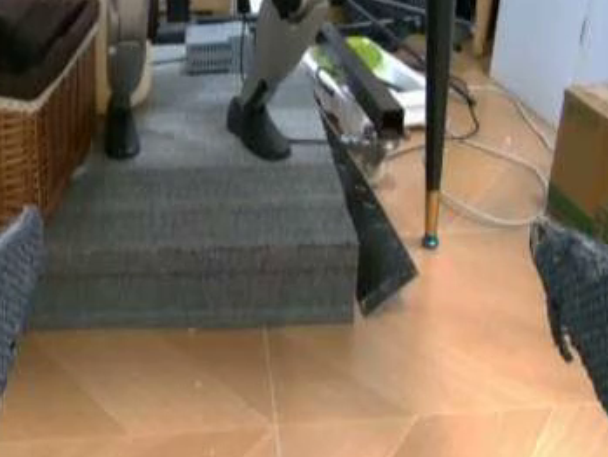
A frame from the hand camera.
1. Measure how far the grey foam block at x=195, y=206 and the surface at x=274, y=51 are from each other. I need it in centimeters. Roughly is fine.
Best guess: 27cm.
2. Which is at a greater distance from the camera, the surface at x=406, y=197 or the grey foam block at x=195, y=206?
The surface at x=406, y=197, I'd say.
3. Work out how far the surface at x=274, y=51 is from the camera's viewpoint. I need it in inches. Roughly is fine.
Roughly 43in from the viewpoint.
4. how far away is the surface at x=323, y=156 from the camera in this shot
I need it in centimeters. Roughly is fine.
Somewhere near 119cm.
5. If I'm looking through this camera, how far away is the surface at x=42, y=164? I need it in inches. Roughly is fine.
About 36in.
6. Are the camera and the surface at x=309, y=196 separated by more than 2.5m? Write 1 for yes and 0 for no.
0
